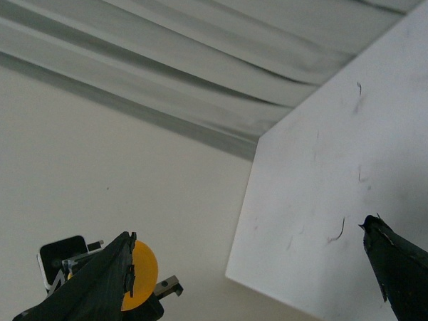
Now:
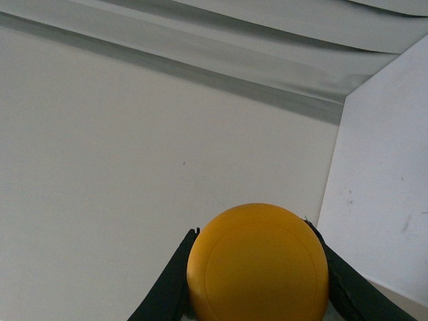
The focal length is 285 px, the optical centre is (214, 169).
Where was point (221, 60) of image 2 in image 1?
[151, 96]
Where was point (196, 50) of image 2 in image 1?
[128, 84]
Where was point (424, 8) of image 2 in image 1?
[304, 78]
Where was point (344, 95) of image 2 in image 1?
[257, 136]
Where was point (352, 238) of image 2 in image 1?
[254, 259]
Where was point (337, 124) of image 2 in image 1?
[251, 161]
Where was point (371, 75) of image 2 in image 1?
[276, 122]
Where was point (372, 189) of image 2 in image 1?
[271, 216]
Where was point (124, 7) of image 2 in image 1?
[60, 39]
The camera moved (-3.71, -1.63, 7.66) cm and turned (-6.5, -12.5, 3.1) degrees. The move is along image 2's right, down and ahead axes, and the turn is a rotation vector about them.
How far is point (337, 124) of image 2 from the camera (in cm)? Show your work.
Match in image 1: (251, 161)
Lens distortion: small
Without the rotation = (251, 161) rotated by (6.5, 12.5, -3.1) degrees = (316, 123)
Shift in x = 316 − 337 = -21 px
Pixels from centre = 316 − 214 = 102 px
Depth = (focal length × move right − pixels from centre × move ahead) ÷ shift = (285 × (-3.71) − 102 × 7.66) ÷ (-21) = (-1057.35 − 781.32) ÷ (-21) = -1838.67 ÷ (-21) = 87.6 cm
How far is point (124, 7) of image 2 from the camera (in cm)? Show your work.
Match in image 1: (60, 39)
Lens distortion: small
Without the rotation = (60, 39) rotated by (6.5, 12.5, -3.1) degrees = (120, 19)
Shift in y = 19 − 7 = 12 px
Pixels from centre = 19 − 169 = -150 px
Depth = (focal length × move down − pixels from centre × move ahead) ÷ shift = (285 × (-1.63) − (-150) × 7.66) ÷ 12 = (-464.55 − (-1149)) ÷ 12 = 684.45 ÷ 12 = 57.0 cm
